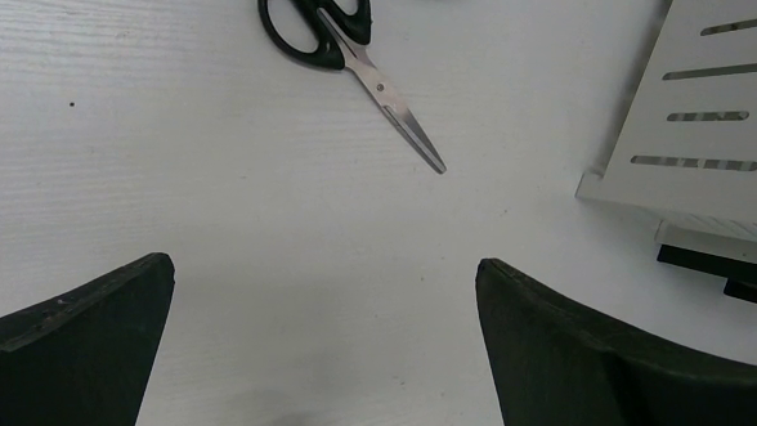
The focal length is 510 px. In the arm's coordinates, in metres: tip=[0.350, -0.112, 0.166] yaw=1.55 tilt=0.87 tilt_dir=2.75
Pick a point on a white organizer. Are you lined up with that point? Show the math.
White organizer: pixel (684, 158)
Going straight down, the gripper lands at: (227, 216)
Gap right in the image ≈ 0.268 m
Gap up in the image ≈ 0.035 m
Image right, in the arm's axes = (cos(yaw), sin(yaw)) = (cos(1.55), sin(1.55)) = (0.021, 1.000)
Image up, in the arm's axes = (-sin(yaw), cos(yaw)) = (-1.000, 0.021)
Move = gap right · image right + gap up · image up = 0.268 · (0.021, 1.000) + 0.035 · (-1.000, 0.021) = (-0.029, 0.269) m
Goal = tip + move = (0.350, -0.112) + (-0.029, 0.269) = (0.321, 0.157) m
Length of the move = √((-0.029)² + 0.269²) = 0.271 m
Lined up (within 0.02 m)? 0.271 ≥ 0.02, so no
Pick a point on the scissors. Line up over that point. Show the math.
Scissors: pixel (343, 34)
Going straight down, the gripper lands at: (227, 216)
Gap right in the image ≈ 0.067 m
Gap up in the image ≈ 0.105 m
Image right, in the arm's axes = (cos(yaw), sin(yaw)) = (cos(1.55), sin(1.55)) = (0.021, 1.000)
Image up, in the arm's axes = (-sin(yaw), cos(yaw)) = (-1.000, 0.021)
Move = gap right · image right + gap up · image up = 0.067 · (0.021, 1.000) + 0.105 · (-1.000, 0.021) = (-0.104, 0.069) m
Goal = tip + move = (0.350, -0.112) + (-0.104, 0.069) = (0.246, -0.043) m
Length of the move = √((-0.104)² + 0.069²) = 0.125 m
Lined up to begin with (within 0.02 m)? 0.125 ≥ 0.02, so no
